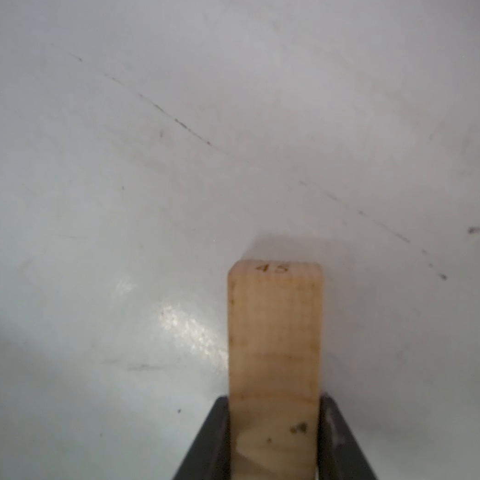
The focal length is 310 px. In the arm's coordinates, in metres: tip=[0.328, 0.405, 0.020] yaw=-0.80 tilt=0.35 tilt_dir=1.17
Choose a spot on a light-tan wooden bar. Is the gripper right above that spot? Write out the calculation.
Light-tan wooden bar: pixel (274, 340)
Where the gripper would land: (269, 414)
Error right in the image ≈ 0.003 m
Error up in the image ≈ 0.028 m
Image right, in the arm's axes = (cos(yaw), sin(yaw)) = (cos(-0.80), sin(-0.80)) = (0.697, -0.717)
Image up, in the arm's axes = (-sin(yaw), cos(yaw)) = (0.717, 0.697)
Move = error right × image right + error up × image up = 0.003 × (0.697, -0.717) + 0.028 × (0.717, 0.697) = (0.022, 0.017) m
New position = tip + move = (0.328, 0.405) + (0.022, 0.017) = (0.350, 0.422) m
Length of the move = √(0.022² + 0.017²) = 0.028 m
Lined up (within 0.02 m)? 0.028 ≥ 0.02, so no
